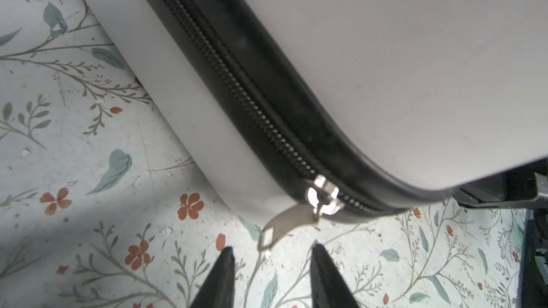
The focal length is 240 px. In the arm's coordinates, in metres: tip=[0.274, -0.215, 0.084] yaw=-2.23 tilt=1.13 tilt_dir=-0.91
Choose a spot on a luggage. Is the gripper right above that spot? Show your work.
Luggage: at (363, 55)
Going straight down, the gripper lands at: (213, 274)
Gap right in the picture ≈ -0.013 m (as if seen from straight overhead; perspective puts the point's pixel right of the landing spot)
Gap up in the picture ≈ 0.032 m
Picture right, in the arm's axes = (cos(yaw), sin(yaw)) = (cos(-2.23), sin(-2.23)) = (-0.612, -0.790)
Picture up, in the arm's axes = (-sin(yaw), cos(yaw)) = (0.790, -0.612)
Move = gap right * picture right + gap up * picture up = -0.013 * (-0.612, -0.790) + 0.032 * (0.790, -0.612) = (0.033, -0.009) m
New position = tip + move = (0.274, -0.215) + (0.033, -0.009) = (0.307, -0.224) m
Length of the move = sqrt(0.033^2 + (-0.009)^2) = 0.034 m
Lined up (within 0.02 m)? 0.034 >= 0.02, so no
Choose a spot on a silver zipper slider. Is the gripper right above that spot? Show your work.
Silver zipper slider: at (323, 203)
Going straight down, the gripper lands at: (213, 274)
Gap right in the picture ≈ 0.002 m
Gap up in the picture ≈ 0.012 m
Picture right, in the arm's axes = (cos(yaw), sin(yaw)) = (cos(-2.23), sin(-2.23)) = (-0.612, -0.790)
Picture up, in the arm's axes = (-sin(yaw), cos(yaw)) = (0.790, -0.612)
Move = gap right * picture right + gap up * picture up = 0.002 * (-0.612, -0.790) + 0.012 * (0.790, -0.612) = (0.008, -0.009) m
New position = tip + move = (0.274, -0.215) + (0.008, -0.009) = (0.282, -0.224) m
Length of the move = sqrt(0.008^2 + (-0.009)^2) = 0.012 m
Lined up (within 0.02 m)? 0.012 < 0.02, so yes
